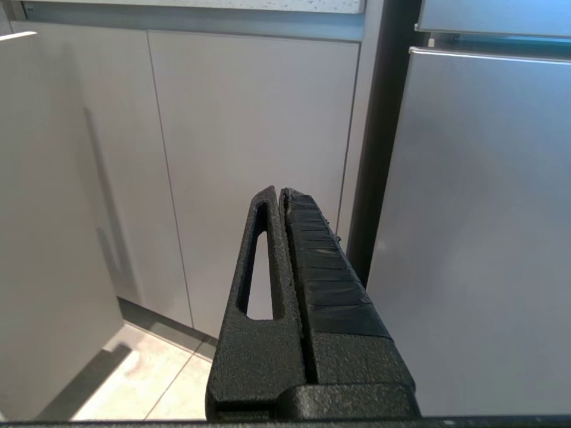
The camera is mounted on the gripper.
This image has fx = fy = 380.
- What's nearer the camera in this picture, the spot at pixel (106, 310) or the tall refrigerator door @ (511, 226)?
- The tall refrigerator door @ (511, 226).
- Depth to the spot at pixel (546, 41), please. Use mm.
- 305 mm.
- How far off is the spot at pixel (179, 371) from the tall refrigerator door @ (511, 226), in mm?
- 749 mm.
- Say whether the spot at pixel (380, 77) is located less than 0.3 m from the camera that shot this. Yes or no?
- No.
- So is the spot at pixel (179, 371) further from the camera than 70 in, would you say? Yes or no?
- No.
